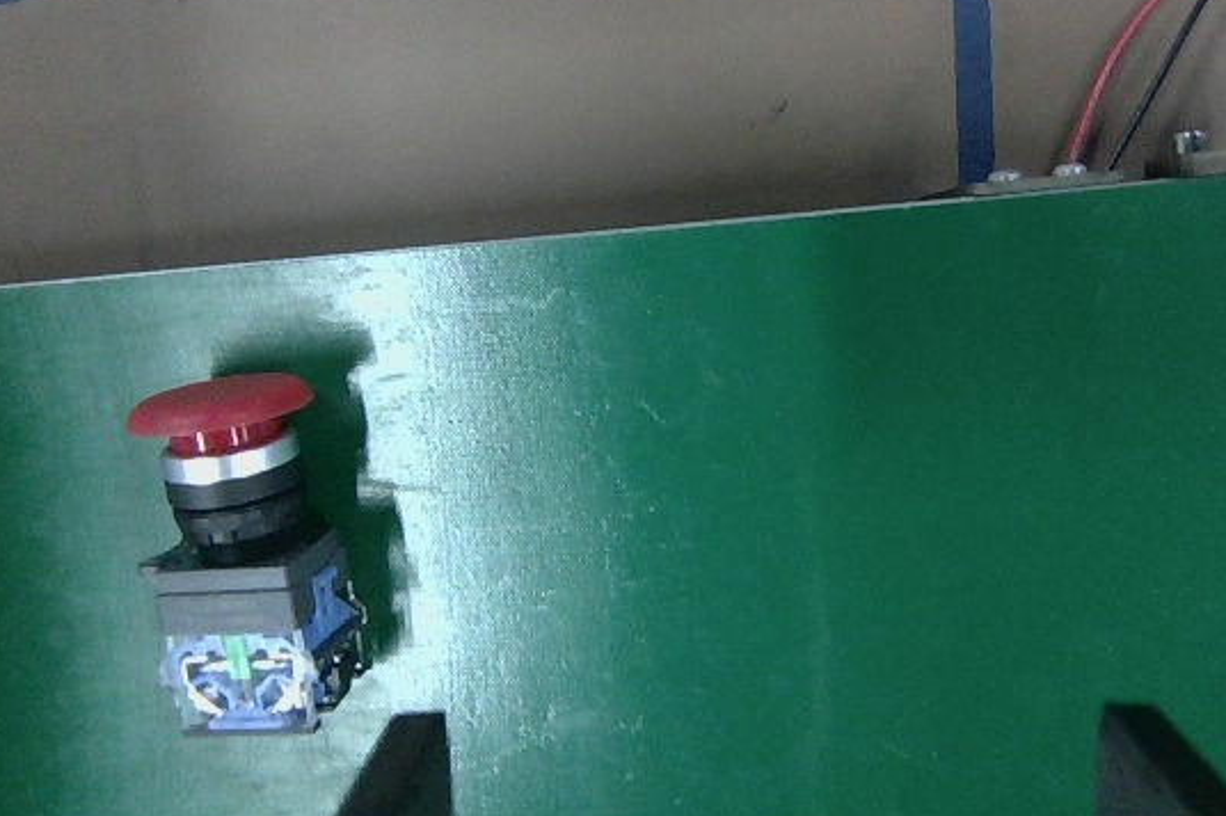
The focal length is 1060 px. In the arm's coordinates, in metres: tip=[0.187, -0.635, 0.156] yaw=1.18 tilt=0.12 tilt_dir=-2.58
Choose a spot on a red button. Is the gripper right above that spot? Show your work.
Red button: pixel (218, 417)
Where the gripper would land: (779, 576)
Error right in the image ≈ -0.124 m
Error up in the image ≈ 0.042 m
Image right, in the arm's axes = (cos(yaw), sin(yaw)) = (cos(1.18), sin(1.18)) = (0.381, 0.925)
Image up, in the arm's axes = (-sin(yaw), cos(yaw)) = (-0.925, 0.381)
Move = error right × image right + error up × image up = -0.124 × (0.381, 0.925) + 0.042 × (-0.925, 0.381) = (-0.086, -0.099) m
Target = tip + move = (0.187, -0.635) + (-0.086, -0.099) = (0.101, -0.734) m
Length of the move = √((-0.086)² + (-0.099)²) = 0.131 m
Lined up (within 0.02 m)? 0.131 ≥ 0.02, so no
